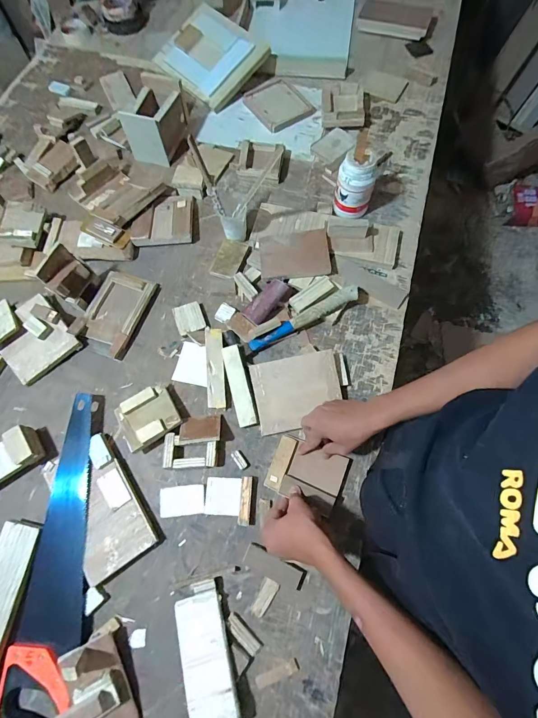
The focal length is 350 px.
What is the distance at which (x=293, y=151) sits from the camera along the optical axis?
2.927 feet

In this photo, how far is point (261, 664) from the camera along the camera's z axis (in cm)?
52.7

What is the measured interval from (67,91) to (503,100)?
6.785ft

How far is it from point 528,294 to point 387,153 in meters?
1.239

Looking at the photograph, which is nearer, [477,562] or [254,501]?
[477,562]

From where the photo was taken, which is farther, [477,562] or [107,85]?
[107,85]

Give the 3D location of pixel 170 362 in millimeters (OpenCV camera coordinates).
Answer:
(-200, 7, 703)

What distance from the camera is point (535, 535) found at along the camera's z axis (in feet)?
0.738

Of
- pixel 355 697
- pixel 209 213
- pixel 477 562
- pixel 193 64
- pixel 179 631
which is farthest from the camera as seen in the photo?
pixel 355 697

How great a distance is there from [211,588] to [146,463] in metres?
0.237

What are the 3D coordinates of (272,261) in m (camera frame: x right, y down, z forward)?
(0.008, -0.211, 0.747)

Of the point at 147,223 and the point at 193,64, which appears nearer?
the point at 147,223

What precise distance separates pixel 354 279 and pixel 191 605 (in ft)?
2.197

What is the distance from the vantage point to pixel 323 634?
54.6 cm

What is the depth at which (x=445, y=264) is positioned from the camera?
5.615 feet

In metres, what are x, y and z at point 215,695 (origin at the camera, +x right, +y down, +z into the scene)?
(-0.077, 0.481, 0.493)

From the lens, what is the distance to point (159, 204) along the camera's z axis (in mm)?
819

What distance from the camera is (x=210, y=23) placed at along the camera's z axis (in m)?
0.976

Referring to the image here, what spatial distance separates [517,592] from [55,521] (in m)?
0.667

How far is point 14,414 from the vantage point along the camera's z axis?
0.667 meters

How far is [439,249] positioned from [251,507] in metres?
1.645

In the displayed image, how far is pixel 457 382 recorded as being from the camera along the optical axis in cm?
46.4

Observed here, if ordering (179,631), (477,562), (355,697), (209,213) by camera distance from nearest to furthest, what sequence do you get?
(477,562), (179,631), (209,213), (355,697)
